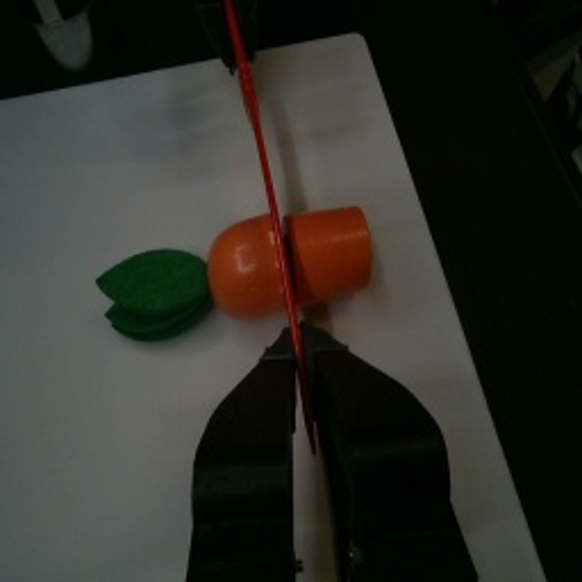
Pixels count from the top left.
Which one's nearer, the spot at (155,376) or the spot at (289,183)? spot at (155,376)
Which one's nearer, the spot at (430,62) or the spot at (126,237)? spot at (126,237)
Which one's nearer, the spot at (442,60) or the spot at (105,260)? spot at (105,260)
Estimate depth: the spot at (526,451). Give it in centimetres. 18.0
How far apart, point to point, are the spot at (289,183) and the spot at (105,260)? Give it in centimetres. 11.4
